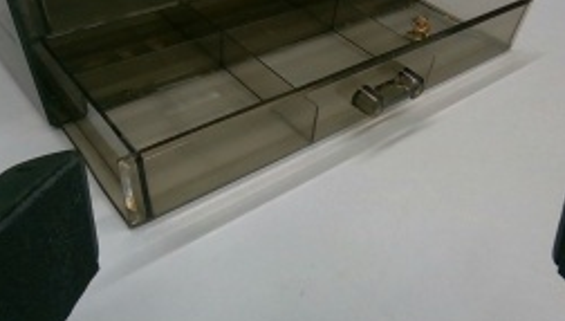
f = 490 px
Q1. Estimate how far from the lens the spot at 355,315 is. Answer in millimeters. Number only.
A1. 142

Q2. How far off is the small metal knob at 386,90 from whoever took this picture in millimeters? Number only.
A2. 206

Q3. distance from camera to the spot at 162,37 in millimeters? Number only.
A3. 258

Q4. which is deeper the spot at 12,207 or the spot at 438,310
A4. spot at 438,310

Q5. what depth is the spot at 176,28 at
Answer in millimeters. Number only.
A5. 263

